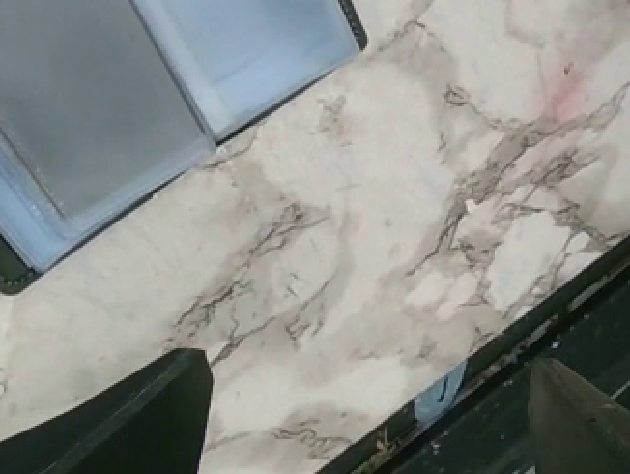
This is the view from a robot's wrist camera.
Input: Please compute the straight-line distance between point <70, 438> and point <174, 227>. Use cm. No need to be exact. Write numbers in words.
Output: Eighteen centimetres
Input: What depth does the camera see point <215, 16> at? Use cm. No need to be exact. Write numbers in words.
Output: Twenty-six centimetres
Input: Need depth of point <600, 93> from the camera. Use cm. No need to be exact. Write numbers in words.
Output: Thirty-seven centimetres
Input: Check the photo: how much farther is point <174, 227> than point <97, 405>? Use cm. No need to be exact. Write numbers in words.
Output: Seventeen centimetres
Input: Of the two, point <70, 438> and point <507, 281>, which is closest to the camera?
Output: Point <70, 438>
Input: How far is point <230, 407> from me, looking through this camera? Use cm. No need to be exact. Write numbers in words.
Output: Thirty-one centimetres
